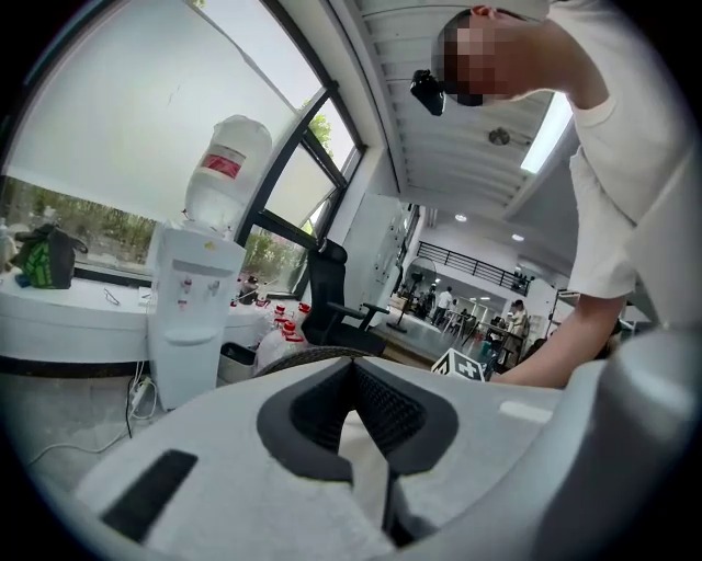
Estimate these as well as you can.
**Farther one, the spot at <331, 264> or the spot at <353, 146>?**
The spot at <353, 146>

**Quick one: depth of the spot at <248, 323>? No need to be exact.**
About 1.1 meters

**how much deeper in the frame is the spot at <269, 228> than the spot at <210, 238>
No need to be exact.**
About 0.8 meters

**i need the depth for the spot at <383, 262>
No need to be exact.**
About 1.9 meters

